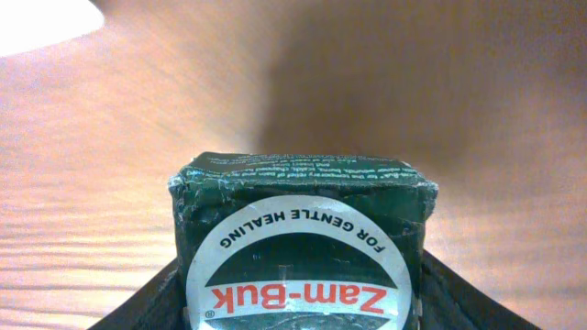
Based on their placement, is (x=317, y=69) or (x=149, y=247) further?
(x=149, y=247)

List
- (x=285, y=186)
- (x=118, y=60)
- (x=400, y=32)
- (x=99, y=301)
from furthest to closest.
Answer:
(x=99, y=301), (x=118, y=60), (x=400, y=32), (x=285, y=186)

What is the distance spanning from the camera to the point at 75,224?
172mm

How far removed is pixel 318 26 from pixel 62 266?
0.20m

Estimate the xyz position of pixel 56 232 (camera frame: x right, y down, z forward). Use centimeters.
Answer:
(-13.9, 4.1, 17.5)

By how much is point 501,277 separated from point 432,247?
0.108 ft

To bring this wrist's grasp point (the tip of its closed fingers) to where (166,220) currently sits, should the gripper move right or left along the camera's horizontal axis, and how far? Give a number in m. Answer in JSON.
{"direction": "left", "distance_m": 0.067}

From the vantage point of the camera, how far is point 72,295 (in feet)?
0.58

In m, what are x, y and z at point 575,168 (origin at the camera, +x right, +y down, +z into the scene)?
(0.119, 0.002, 0.124)

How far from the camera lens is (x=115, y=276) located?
0.17m

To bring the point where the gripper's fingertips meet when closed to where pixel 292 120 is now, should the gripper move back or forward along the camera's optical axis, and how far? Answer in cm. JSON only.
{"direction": "forward", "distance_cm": 4.7}

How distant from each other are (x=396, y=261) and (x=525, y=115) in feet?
0.34

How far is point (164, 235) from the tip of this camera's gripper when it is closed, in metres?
0.10

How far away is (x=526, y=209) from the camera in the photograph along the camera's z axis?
0.422 feet

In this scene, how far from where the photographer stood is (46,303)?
0.18 meters

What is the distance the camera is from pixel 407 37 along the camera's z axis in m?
0.13

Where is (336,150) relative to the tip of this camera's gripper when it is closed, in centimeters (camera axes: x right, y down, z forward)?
(2.1, -4.1, 4.5)

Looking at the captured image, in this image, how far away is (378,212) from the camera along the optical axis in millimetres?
68

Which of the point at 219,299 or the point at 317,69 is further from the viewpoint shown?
the point at 317,69

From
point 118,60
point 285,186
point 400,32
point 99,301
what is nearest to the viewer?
point 285,186

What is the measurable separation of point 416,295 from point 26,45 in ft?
0.72

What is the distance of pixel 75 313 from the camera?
180mm

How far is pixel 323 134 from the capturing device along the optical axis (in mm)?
140

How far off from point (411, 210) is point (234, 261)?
43 millimetres

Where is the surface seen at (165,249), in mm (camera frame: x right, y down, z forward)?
(-69, 47, 163)

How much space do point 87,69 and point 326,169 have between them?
0.15 metres

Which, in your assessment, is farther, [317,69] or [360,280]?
[317,69]
